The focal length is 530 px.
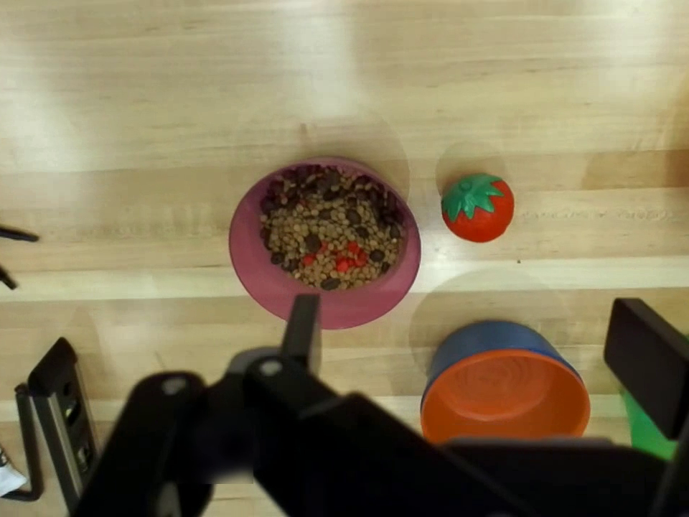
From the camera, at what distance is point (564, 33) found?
0.300 meters

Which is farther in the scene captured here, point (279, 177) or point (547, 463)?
point (279, 177)

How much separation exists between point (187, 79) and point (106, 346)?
235mm

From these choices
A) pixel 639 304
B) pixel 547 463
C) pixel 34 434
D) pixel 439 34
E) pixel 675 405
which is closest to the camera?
pixel 547 463

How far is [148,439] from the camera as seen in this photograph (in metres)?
0.092

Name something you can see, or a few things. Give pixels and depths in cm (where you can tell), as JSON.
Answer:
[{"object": "orange-and-blue bowl", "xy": [504, 390], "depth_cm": 41.9}, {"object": "green bowl", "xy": [646, 428]}, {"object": "wooden table", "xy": [125, 130], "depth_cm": 34.9}, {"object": "pink bowl", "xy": [350, 306], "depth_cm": 36.5}]

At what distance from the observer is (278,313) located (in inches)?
13.85

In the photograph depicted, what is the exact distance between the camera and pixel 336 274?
0.369 metres

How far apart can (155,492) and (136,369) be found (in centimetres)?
40.4

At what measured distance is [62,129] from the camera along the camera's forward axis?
0.352 metres

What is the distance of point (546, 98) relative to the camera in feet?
1.046

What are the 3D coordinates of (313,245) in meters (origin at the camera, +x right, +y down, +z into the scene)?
(-0.021, -0.009, 0.356)

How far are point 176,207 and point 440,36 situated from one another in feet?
0.681

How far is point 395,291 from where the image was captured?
35.1 centimetres

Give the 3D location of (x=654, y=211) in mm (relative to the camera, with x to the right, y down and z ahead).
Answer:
(210, -32, 347)

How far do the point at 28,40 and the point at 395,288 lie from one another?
0.894ft

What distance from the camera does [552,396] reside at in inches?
15.96

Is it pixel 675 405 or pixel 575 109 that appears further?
pixel 575 109
